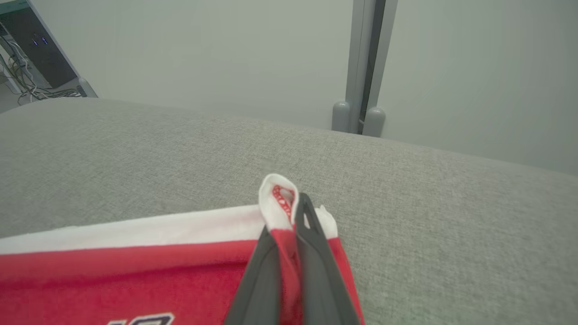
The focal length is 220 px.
Input: Which has more distance from the camera: the wall panel at pixel (203, 54) or the post at pixel (364, 67)?
Output: The wall panel.
Input: What distance separates the wall panel at pixel (203, 54) from the post at pixel (364, 67)?
Output: 15.6 inches.
Input: Of the point at (339, 110) and the point at (387, 23), which one is farther from the camera?
Output: The point at (339, 110).
